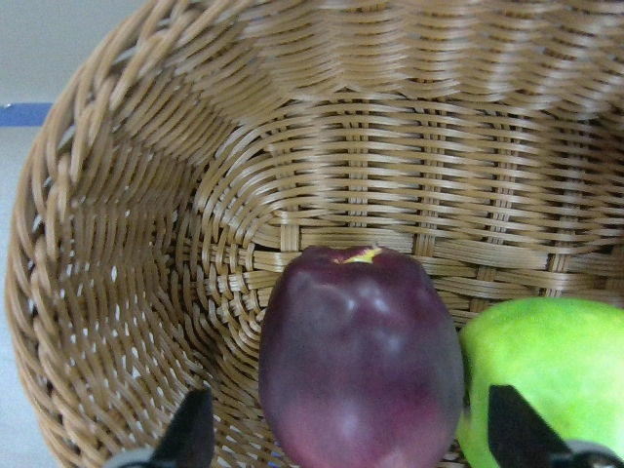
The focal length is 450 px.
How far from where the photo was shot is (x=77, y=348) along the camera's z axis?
0.160 meters

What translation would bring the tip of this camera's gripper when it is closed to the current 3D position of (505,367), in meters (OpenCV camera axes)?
(0.056, -0.011, 0.000)

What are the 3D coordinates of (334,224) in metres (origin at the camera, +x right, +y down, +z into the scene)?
(0.010, -0.005, 0.208)

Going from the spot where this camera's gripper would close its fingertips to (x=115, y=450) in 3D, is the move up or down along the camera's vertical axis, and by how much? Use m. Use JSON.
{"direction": "down", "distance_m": 0.020}

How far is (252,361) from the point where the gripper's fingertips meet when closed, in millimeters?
71

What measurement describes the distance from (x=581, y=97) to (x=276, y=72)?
0.134 m

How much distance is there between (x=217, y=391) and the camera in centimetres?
21.6

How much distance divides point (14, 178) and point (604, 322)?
242 mm

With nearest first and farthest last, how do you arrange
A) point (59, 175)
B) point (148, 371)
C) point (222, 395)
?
point (59, 175) → point (148, 371) → point (222, 395)

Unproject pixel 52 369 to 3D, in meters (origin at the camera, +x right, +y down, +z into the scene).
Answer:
(-0.086, 0.044, 0.148)

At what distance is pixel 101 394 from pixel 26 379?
0.026 m

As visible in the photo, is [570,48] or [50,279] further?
[570,48]

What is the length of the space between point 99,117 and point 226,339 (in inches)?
4.68

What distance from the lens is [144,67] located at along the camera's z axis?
0.134m

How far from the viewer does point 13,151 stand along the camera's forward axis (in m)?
0.193

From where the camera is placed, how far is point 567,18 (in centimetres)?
15.8

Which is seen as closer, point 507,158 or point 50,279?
point 50,279

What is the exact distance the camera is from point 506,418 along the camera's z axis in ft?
0.431

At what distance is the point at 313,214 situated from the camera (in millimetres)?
204

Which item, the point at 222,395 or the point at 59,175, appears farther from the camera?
the point at 222,395

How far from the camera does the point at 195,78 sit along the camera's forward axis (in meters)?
0.154

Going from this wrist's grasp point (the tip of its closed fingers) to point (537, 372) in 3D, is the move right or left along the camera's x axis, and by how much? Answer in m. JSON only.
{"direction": "right", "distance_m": 0.064}

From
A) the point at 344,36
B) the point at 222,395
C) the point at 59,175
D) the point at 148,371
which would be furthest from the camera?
the point at 222,395

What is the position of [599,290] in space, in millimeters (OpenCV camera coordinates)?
(140, 27, 221)

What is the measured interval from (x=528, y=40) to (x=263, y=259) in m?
0.139

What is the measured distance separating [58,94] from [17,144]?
0.029m

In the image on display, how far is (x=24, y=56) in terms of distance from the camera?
185 millimetres
